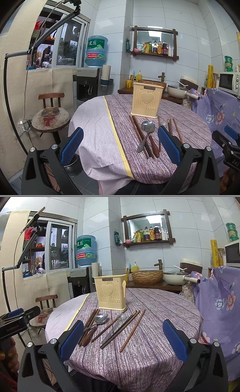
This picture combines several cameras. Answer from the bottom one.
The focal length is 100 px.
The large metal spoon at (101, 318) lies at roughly 33.6 cm from the camera.
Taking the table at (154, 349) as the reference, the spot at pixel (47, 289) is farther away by 68.5 cm.
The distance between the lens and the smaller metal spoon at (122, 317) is 35.1 cm.
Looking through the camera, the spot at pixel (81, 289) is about 115.2 cm away.
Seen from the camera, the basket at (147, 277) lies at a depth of 97.0 cm.
